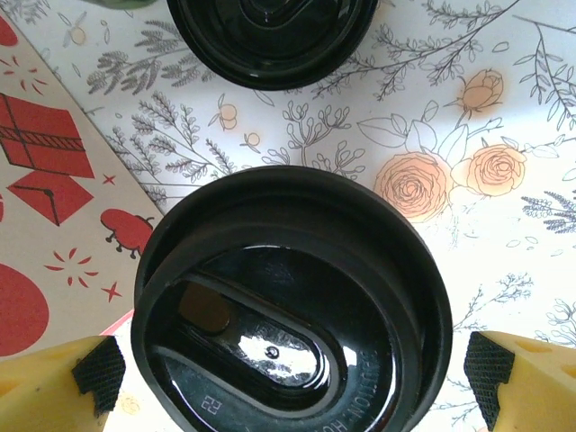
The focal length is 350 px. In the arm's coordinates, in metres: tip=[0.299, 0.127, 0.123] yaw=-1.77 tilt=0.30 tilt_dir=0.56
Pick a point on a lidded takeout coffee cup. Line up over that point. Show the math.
Lidded takeout coffee cup: pixel (288, 298)
Spot straight below the gripper: (298, 340)
Gap right in the picture ~ -0.002 m
Gap up in the picture ~ 0.014 m
Picture right, in the arm's axes = (cos(yaw), sin(yaw)) = (cos(-1.77), sin(-1.77)) = (-0.198, -0.980)
Picture up, in the arm's axes = (-sin(yaw), cos(yaw)) = (0.980, -0.198)
Move = gap right * picture right + gap up * picture up = -0.002 * (-0.198, -0.980) + 0.014 * (0.980, -0.198) = (0.014, -0.001) m
Target = tip + move = (0.299, 0.127) + (0.014, -0.001) = (0.313, 0.126) m
Length of the move = sqrt(0.014**2 + (-0.001)**2) = 0.014 m
Lined up before the move (within 0.02 m)? 0.014 < 0.02, so yes
